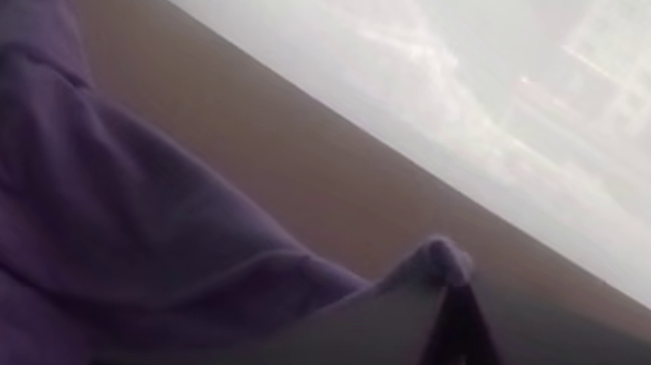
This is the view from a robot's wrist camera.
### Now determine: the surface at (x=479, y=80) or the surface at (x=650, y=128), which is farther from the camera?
The surface at (x=479, y=80)

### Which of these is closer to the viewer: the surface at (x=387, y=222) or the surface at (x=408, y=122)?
The surface at (x=387, y=222)

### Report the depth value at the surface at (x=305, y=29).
0.660 metres

